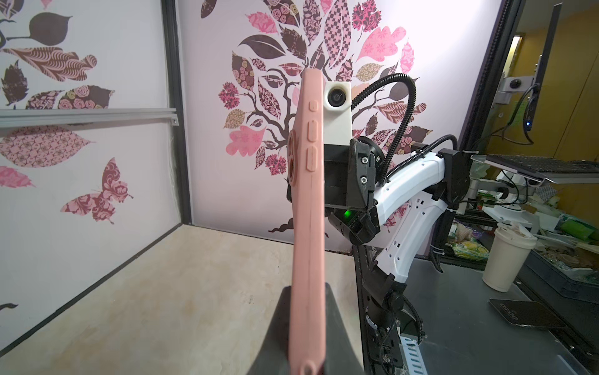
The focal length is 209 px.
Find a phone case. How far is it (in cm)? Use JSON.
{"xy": [308, 227], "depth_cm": 7.0}
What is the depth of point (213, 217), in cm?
92.7
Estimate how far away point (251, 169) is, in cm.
83.4
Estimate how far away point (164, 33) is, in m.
0.730
